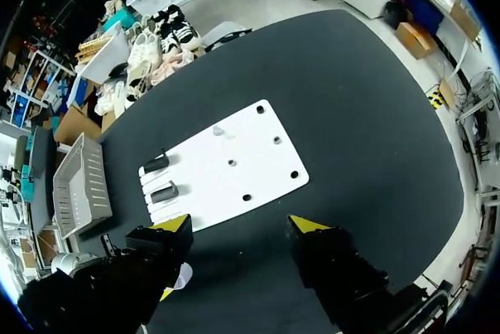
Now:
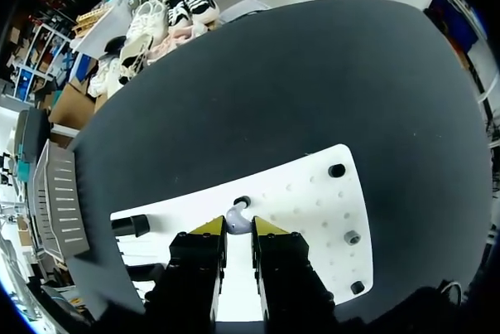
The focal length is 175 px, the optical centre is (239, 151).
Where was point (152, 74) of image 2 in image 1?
[165, 85]
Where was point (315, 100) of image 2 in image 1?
[250, 84]
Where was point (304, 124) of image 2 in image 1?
[245, 96]
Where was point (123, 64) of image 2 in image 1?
[131, 84]
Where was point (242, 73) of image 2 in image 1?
[215, 78]
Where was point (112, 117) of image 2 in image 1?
[138, 112]
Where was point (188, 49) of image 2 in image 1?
[185, 69]
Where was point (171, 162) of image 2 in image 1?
[182, 125]
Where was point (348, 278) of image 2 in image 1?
[285, 169]
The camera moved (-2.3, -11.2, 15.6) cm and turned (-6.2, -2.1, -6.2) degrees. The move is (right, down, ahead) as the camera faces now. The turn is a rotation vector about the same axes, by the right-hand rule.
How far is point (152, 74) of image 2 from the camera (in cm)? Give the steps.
Same point in image 1: (165, 85)
Lens distortion: too large to triangulate
Estimated depth ≈ 20.9 cm
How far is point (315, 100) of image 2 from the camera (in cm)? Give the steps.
Same point in image 1: (250, 84)
Lens distortion: too large to triangulate
Estimated depth ≈ 14.7 cm
